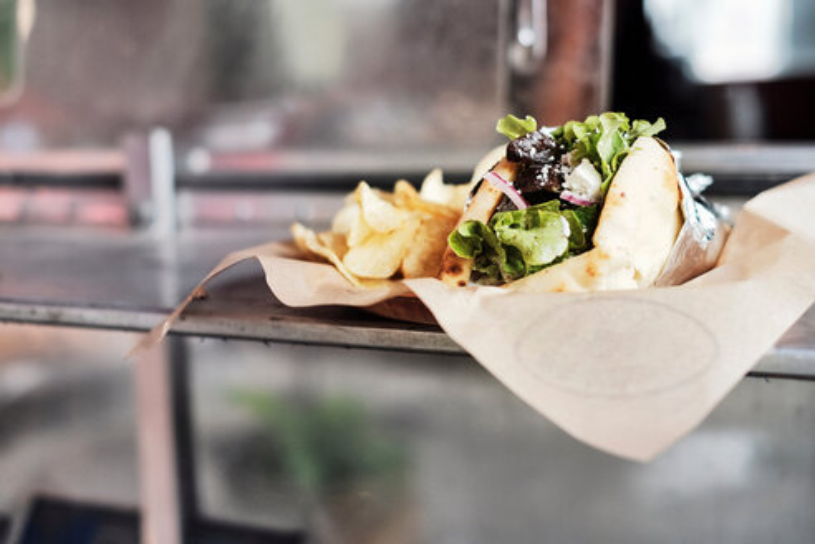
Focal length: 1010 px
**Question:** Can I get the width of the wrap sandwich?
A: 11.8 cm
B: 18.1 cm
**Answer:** A

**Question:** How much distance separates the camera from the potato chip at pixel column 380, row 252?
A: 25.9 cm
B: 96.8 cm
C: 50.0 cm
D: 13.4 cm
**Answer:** C

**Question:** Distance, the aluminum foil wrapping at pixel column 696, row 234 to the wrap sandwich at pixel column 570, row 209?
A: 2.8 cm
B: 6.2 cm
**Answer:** B

